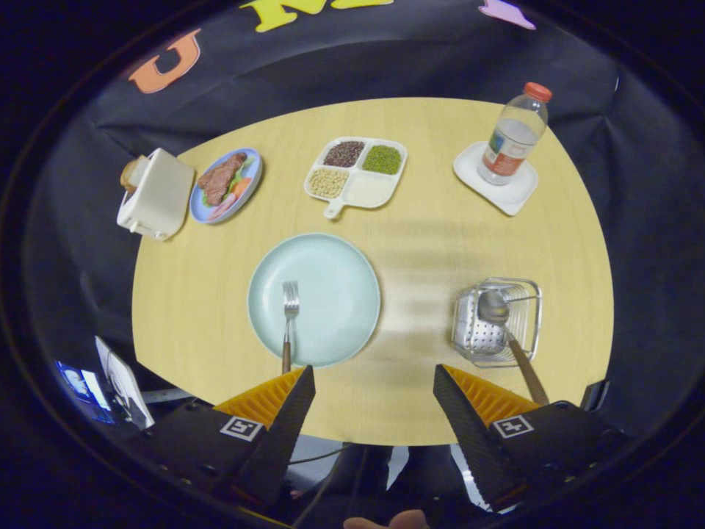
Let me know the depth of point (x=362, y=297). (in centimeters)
31.5
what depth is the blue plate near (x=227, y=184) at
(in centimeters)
42.5
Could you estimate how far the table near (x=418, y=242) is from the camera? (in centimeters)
32.9
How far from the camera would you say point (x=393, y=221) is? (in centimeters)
34.7
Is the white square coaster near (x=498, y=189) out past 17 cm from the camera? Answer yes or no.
Yes.
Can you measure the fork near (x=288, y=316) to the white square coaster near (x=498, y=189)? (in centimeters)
40.1
